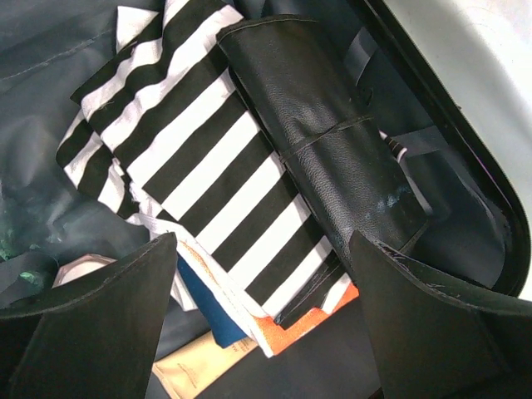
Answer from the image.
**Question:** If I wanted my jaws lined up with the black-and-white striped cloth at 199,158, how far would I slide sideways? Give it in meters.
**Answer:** For the black-and-white striped cloth at 199,158: 0.052 meters left.

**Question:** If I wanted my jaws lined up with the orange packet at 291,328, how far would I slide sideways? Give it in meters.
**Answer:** For the orange packet at 291,328: 0.021 meters right.

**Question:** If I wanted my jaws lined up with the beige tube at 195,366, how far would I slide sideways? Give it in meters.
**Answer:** For the beige tube at 195,366: 0.070 meters left.

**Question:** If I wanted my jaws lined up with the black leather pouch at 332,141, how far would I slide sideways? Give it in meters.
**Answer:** For the black leather pouch at 332,141: 0.054 meters right.

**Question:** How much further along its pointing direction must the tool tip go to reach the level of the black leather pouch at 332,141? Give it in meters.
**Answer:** Looks like 0.124 meters.

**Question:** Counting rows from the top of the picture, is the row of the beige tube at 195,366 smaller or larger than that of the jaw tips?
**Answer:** The row number is larger for the beige tube at 195,366.

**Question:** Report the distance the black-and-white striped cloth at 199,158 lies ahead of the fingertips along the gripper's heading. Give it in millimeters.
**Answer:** Estimated 107 millimeters.

